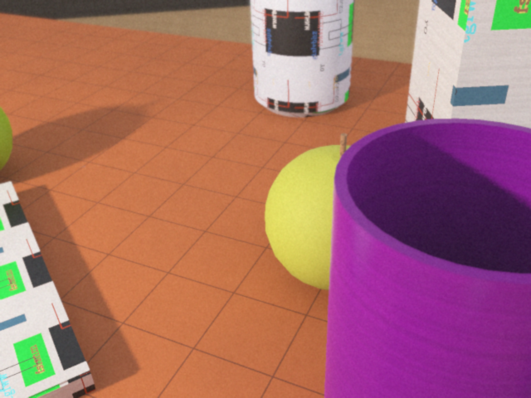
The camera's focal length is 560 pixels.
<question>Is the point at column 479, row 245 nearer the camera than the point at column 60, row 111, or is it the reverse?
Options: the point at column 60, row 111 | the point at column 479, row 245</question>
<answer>the point at column 479, row 245</answer>
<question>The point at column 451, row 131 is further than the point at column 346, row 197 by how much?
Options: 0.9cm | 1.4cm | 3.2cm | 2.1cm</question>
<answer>3.2cm</answer>
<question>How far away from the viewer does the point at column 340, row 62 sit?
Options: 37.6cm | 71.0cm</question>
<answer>37.6cm</answer>
